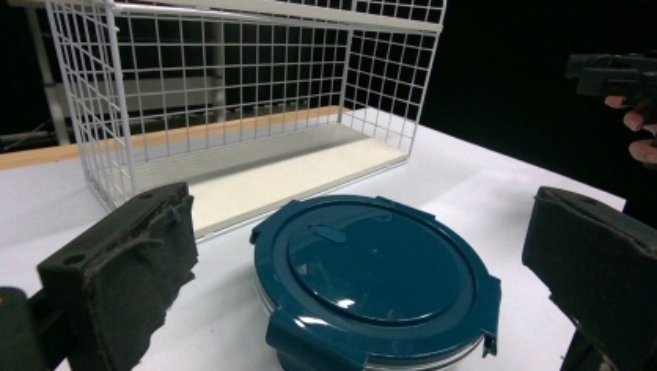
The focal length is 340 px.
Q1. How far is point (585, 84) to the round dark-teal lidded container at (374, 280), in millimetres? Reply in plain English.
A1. Going straight from point (585, 84) to the round dark-teal lidded container at (374, 280) covers 295 mm.

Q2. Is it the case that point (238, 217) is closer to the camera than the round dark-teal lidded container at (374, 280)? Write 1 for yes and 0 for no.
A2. 0

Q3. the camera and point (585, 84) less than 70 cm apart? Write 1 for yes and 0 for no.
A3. 1

